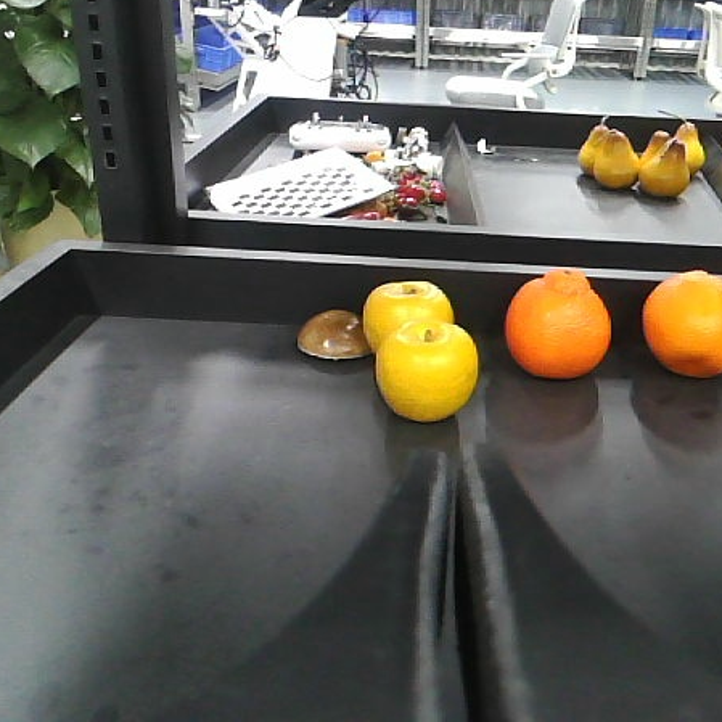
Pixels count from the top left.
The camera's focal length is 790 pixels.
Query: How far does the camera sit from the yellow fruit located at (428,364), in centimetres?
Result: 61.9cm
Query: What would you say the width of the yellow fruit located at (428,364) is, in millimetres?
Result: 82mm
